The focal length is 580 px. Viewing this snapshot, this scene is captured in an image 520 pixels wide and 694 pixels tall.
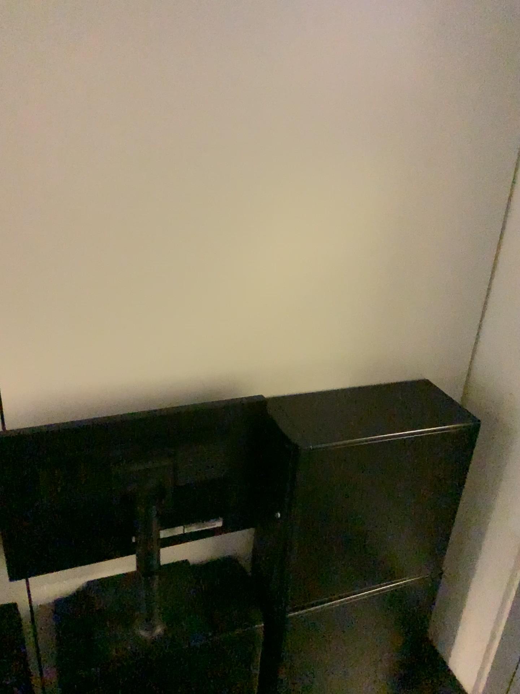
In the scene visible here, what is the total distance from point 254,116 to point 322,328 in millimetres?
485

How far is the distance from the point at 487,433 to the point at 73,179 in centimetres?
116

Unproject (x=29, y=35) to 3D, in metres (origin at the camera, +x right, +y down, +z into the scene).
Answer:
(-0.36, -0.48, 0.91)

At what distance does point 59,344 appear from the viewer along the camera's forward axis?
1135mm

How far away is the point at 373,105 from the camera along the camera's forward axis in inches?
45.1

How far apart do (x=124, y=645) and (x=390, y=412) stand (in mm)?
806

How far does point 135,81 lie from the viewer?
3.23 ft

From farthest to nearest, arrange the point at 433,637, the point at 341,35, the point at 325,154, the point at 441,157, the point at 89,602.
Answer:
the point at 433,637, the point at 89,602, the point at 441,157, the point at 325,154, the point at 341,35

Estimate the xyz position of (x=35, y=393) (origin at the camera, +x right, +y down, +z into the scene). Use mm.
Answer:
(-449, 108, 1157)

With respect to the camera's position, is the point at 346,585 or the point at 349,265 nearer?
the point at 349,265

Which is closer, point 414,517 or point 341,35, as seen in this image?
point 341,35

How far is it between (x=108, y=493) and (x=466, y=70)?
3.71ft

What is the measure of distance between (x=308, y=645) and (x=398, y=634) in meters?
0.29

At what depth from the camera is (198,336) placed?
1.23 metres

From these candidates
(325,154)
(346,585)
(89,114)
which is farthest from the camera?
(346,585)

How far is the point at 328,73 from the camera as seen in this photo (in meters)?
1.09

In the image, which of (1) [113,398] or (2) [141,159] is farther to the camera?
(1) [113,398]

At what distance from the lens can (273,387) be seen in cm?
135

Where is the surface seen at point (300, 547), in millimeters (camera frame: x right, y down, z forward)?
(102, 510, 1413)

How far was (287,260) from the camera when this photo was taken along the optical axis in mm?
1223

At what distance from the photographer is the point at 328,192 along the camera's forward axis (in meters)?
1.19

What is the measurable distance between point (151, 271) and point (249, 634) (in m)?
0.94

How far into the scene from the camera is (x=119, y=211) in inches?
42.0
